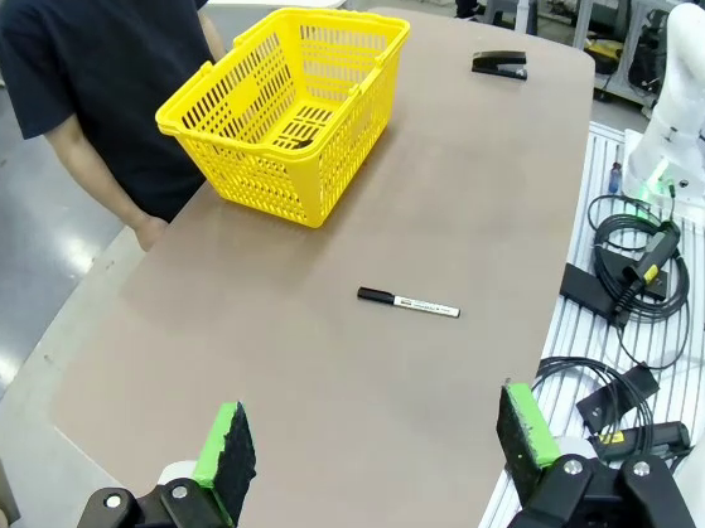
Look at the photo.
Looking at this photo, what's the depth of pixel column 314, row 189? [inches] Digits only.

23.0

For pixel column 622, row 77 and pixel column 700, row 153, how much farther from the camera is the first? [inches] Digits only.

49.2

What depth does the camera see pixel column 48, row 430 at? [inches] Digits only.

55.1

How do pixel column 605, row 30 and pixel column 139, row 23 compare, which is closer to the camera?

pixel column 139, row 23

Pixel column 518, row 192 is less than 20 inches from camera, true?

no

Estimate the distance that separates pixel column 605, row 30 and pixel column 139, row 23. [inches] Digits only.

105.0

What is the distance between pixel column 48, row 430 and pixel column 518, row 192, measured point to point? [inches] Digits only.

69.6

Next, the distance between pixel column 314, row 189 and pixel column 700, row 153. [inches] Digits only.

33.2

